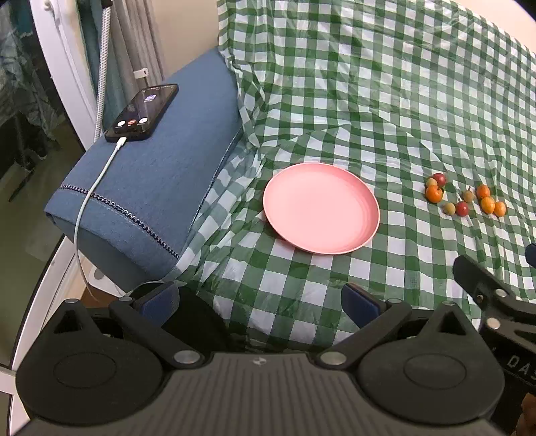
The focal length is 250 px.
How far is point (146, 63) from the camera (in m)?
0.746
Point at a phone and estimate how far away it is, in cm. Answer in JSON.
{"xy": [142, 112], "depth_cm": 31.8}
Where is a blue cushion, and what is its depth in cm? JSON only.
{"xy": [151, 188], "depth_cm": 27.6}
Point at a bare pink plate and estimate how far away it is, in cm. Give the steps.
Location: (321, 208)
Edges: (265, 189), (377, 228)
Span in the image = √((377 - 265)² + (228 - 189)²) = 119 px
Physical span ≈ 19.8 cm
Distance from the camera = focal length · physical span / span in the image = 250 · 19.8 / 119 = 41.6 cm
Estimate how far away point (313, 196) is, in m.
0.433
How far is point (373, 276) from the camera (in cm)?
34.4
